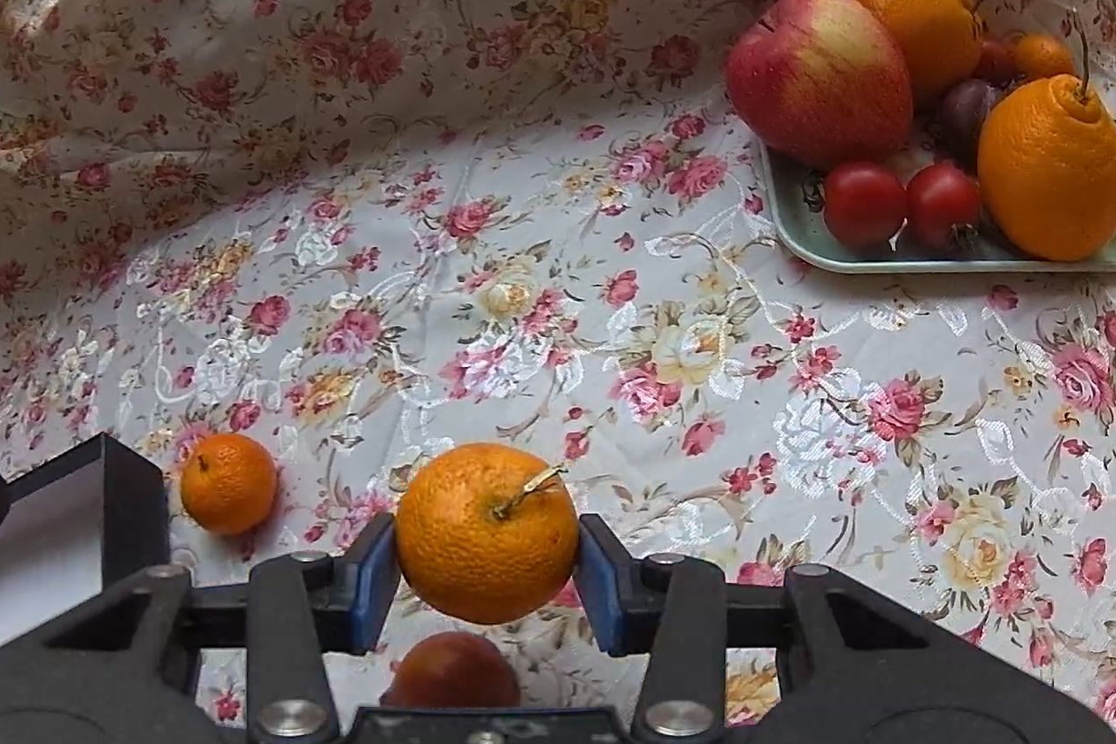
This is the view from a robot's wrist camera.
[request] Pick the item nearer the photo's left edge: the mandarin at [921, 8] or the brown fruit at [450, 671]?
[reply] The brown fruit.
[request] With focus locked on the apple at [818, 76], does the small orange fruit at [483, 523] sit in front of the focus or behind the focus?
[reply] In front of the focus.
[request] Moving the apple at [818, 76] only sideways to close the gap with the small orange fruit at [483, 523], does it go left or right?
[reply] Left.
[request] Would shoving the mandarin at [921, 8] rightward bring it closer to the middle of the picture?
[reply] No.
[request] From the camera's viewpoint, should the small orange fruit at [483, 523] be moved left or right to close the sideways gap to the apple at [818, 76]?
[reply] Right.
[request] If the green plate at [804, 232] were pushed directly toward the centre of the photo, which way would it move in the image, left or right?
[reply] Left.
